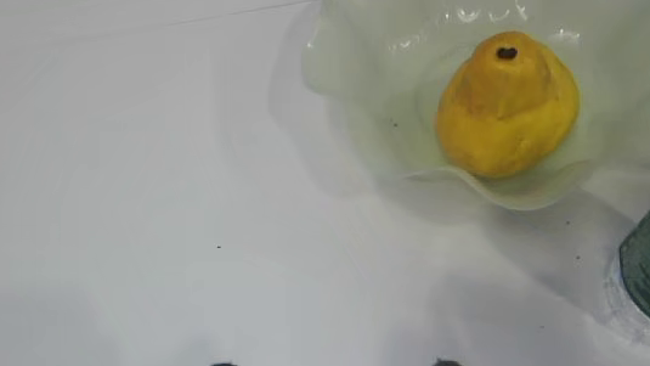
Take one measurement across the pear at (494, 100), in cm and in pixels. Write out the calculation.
True size: about 6.6 cm
Edges: (458, 71), (554, 149)
Apparent size = sqrt((554 - 458)^2 + (149 - 71)^2) = 124 px
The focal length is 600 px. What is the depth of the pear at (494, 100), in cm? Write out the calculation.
Distance from the camera = focal length * true size / apparent size = 600 * 6.6 / 124 = 31.9 cm
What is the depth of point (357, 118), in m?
0.328
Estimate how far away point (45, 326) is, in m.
0.334
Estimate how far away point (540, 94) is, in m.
0.291
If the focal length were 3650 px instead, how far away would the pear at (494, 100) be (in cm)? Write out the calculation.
Distance from the camera = focal length * true size / apparent size = 3650 * 6.6 / 124 = 194.3 cm
